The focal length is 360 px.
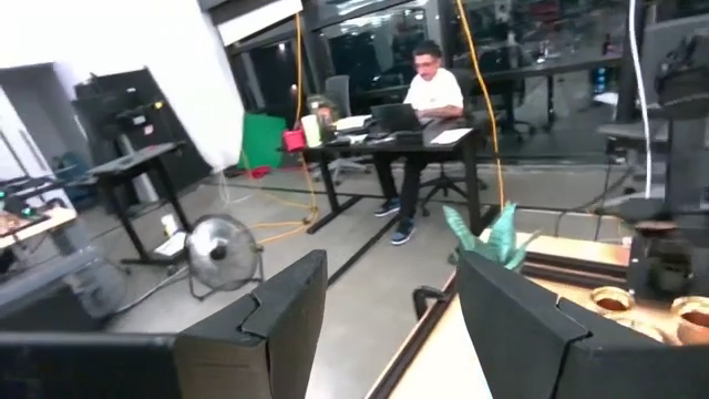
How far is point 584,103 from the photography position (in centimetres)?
330.4

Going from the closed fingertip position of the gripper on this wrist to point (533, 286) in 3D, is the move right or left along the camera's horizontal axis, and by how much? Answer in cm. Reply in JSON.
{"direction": "right", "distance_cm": 2.9}

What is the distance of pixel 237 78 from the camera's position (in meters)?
4.94

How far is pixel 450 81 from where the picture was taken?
241.0 centimetres

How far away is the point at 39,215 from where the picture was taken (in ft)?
7.82

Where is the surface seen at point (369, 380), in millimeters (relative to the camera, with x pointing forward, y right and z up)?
(1679, 55, -835)

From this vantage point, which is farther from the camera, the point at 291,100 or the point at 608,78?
the point at 291,100

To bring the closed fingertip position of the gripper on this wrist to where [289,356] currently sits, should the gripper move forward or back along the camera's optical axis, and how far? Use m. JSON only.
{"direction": "back", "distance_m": 0.039}

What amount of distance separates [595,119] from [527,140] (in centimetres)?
59.7

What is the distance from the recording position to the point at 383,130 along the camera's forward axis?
264.4cm

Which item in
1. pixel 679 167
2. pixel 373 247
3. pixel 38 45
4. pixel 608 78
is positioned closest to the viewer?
pixel 679 167

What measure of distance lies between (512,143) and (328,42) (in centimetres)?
223.5

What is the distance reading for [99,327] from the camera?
7.801 feet

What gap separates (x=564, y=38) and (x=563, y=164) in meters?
1.13

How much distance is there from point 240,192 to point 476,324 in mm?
4821

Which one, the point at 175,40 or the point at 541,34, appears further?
the point at 175,40

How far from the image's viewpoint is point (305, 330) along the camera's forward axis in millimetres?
81

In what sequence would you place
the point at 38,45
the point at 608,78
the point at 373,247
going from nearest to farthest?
1. the point at 373,247
2. the point at 608,78
3. the point at 38,45

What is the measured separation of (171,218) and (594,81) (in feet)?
13.58

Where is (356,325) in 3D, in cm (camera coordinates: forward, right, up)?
(202.7, -0.9, -69.1)

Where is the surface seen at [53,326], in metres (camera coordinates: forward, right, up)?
(2.068, -1.773, -0.719)

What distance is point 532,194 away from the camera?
2967 millimetres

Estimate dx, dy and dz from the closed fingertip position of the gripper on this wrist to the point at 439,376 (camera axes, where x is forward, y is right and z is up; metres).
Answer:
(0.516, 0.133, -0.285)

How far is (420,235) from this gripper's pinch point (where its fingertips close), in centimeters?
270.8

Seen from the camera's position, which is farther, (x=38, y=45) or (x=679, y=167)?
(x=38, y=45)

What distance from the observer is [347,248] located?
9.248 feet

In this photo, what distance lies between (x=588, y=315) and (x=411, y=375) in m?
0.64
